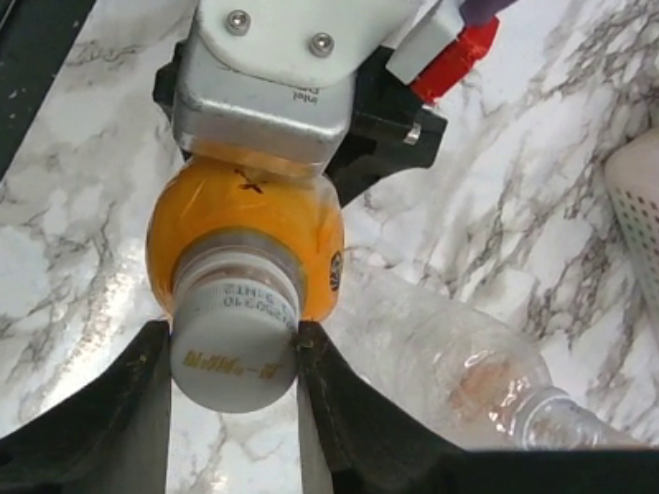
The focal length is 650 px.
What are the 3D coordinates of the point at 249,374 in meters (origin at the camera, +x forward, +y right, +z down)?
(0.143, -0.018, 0.028)

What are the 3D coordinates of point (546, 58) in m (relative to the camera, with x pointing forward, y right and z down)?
(0.458, 0.147, -0.129)

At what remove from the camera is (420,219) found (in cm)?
45.0

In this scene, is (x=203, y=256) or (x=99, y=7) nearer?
(x=203, y=256)

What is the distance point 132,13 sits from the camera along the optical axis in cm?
35.6

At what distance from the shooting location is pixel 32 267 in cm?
36.4

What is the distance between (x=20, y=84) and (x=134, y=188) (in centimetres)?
8.5

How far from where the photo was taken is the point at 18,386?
0.375 meters

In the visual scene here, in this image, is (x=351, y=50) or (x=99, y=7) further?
(x=99, y=7)

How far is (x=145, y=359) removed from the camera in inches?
4.51

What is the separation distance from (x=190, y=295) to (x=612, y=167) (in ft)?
1.358

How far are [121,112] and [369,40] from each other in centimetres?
25.0

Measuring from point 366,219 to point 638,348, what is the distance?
0.270m

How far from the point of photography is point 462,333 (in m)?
0.302

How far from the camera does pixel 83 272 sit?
0.375 m

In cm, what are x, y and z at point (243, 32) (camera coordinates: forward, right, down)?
(14.6, -2.0, -4.9)

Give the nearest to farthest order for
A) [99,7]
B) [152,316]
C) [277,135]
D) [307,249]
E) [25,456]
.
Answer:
[25,456] → [277,135] → [307,249] → [99,7] → [152,316]

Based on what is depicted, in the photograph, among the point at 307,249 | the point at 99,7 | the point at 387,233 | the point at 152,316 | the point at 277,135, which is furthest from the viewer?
the point at 387,233

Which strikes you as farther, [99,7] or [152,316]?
[152,316]

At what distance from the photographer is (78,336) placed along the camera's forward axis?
0.382m

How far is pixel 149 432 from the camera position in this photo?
95 millimetres

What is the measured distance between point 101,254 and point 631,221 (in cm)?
36.4

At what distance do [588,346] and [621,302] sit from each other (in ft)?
0.143
